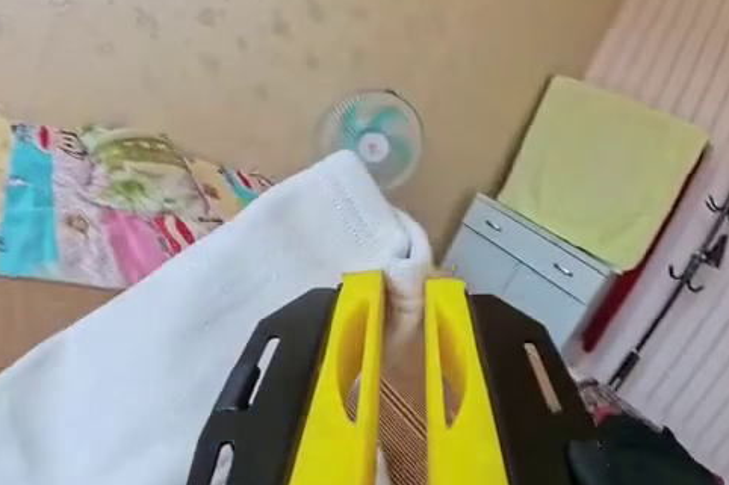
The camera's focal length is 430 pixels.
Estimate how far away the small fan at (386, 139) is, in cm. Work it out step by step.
Physical size ~ 44.5 cm
Endpoints: (331, 109), (420, 158)
Size in the image = sqrt((420 - 331)**2 + (158 - 109)**2) = 102 px
Distance from the camera = focal length * physical size / size in the image = 430 * 44.5 / 102 = 187.6 cm
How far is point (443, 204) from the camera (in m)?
2.881
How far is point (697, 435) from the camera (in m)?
2.562
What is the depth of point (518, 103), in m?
2.777
